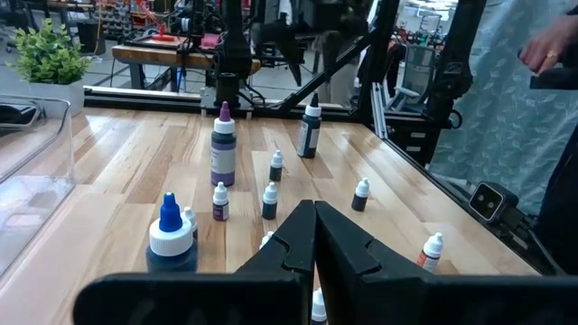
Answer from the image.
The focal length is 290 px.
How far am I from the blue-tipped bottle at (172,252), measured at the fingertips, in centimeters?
12.6 cm
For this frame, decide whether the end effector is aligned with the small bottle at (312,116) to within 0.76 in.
No
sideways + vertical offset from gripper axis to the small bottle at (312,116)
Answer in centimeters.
Right: 2.5 cm, then down: 4.0 cm
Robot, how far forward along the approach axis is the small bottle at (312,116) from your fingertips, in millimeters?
419 mm
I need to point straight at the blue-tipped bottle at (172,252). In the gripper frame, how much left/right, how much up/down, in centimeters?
Left: 8.9 cm, then down: 6.3 cm
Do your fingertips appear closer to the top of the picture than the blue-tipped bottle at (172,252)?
Yes
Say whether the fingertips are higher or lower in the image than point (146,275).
Higher
